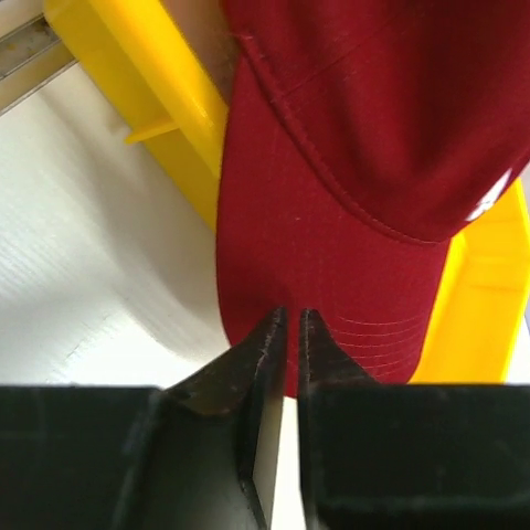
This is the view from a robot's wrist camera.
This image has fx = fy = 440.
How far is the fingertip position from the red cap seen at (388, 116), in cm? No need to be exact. My estimate: 8 cm.
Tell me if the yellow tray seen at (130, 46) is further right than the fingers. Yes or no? no
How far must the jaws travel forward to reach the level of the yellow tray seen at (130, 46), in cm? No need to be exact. 4 cm forward.
